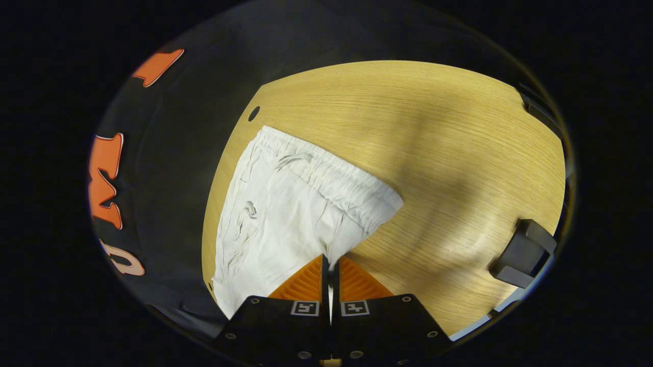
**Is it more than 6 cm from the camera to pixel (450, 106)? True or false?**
true

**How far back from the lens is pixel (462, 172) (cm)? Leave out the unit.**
9.8

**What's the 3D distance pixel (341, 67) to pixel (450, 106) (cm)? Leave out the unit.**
20.5

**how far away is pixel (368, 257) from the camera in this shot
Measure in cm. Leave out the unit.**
13.2

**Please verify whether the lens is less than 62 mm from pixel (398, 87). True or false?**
false

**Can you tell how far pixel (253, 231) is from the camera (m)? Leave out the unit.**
0.237

